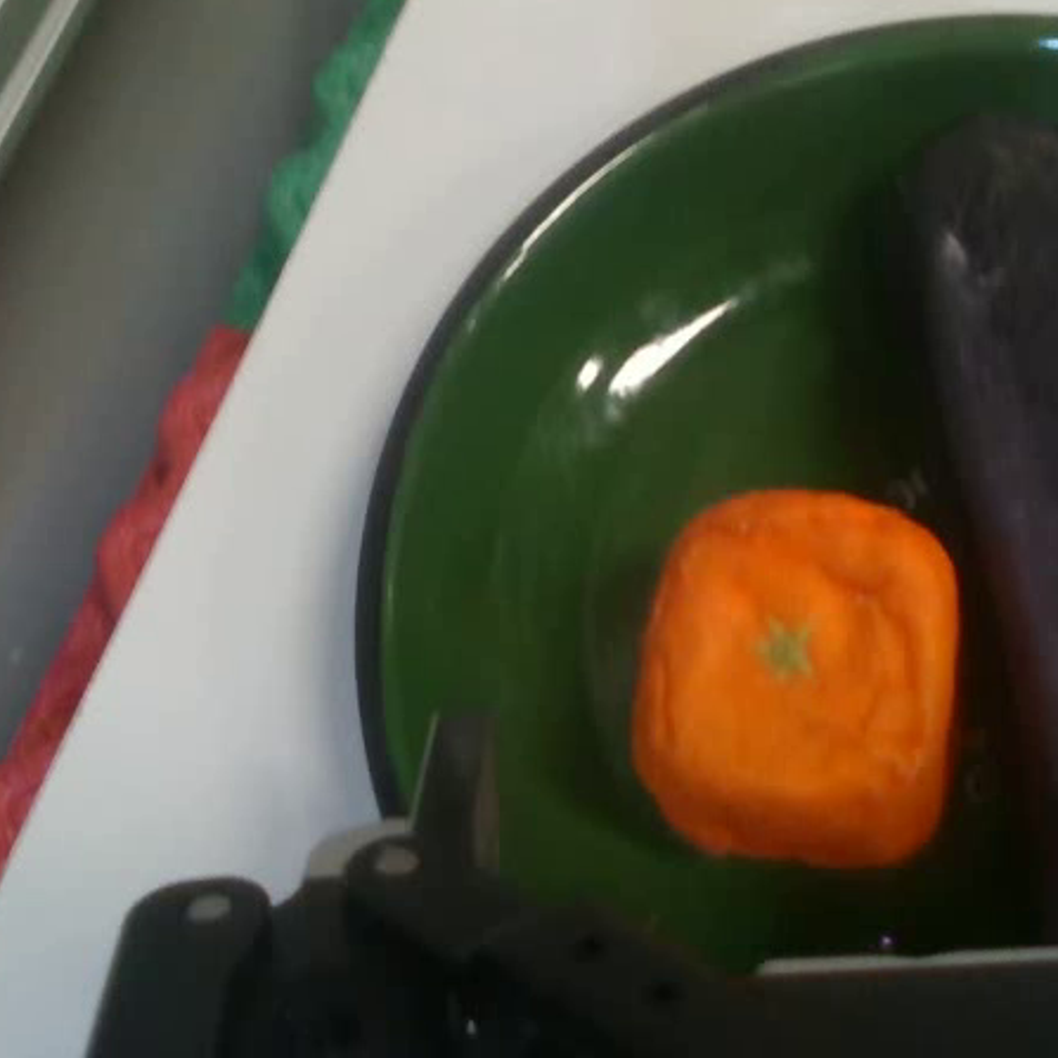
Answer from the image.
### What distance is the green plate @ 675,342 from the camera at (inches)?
about 11.1 in

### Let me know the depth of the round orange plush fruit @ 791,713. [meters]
about 0.215 m

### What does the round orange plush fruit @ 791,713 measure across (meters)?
about 0.047 m

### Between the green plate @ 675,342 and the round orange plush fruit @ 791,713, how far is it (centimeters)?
about 9.3 cm

